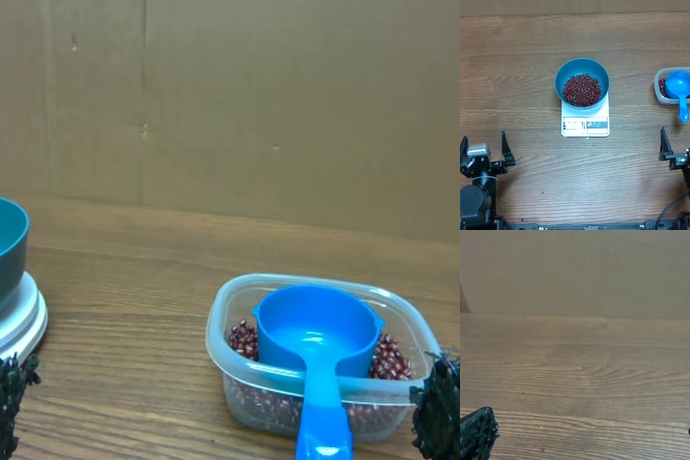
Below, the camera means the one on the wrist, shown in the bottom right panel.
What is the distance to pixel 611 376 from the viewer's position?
37.9 centimetres

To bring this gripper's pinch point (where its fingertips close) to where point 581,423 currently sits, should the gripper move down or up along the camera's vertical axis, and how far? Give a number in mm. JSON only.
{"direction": "down", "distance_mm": 78}

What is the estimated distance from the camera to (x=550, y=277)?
0.601m

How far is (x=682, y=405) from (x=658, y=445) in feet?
0.278

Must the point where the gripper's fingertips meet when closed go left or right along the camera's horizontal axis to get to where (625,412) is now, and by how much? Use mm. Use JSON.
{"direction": "right", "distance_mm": 66}

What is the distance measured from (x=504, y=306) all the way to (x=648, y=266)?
0.448 metres

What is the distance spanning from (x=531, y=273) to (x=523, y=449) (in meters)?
0.481

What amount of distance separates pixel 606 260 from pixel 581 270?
72 millimetres

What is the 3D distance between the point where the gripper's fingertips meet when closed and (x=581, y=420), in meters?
0.220

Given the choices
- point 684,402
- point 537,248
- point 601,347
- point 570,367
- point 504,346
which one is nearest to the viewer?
point 684,402

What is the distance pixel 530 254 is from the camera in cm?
58.3

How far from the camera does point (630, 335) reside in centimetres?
51.0

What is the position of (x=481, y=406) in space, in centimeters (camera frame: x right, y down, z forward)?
(-14.6, 9.8, 34.4)

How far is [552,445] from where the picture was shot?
27.1cm

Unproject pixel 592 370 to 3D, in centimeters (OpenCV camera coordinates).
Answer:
(3.5, 4.9, 40.1)

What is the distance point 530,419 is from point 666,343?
1.105 ft

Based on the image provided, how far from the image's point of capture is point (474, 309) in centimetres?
71.0

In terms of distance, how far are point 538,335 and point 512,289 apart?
0.200 metres

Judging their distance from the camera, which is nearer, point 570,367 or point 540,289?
point 570,367

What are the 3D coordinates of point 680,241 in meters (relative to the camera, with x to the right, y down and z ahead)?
(0.261, -0.257, 0.484)

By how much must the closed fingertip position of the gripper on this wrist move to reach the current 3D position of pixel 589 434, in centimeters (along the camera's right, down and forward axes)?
(1.0, 8.7, 18.4)

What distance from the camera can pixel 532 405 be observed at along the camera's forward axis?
33.5 centimetres

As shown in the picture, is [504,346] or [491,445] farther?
[504,346]

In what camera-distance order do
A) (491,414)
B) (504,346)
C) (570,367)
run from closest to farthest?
(491,414)
(570,367)
(504,346)

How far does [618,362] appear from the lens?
415mm

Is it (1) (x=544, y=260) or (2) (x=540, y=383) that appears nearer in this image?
(2) (x=540, y=383)

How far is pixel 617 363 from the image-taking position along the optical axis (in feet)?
1.353
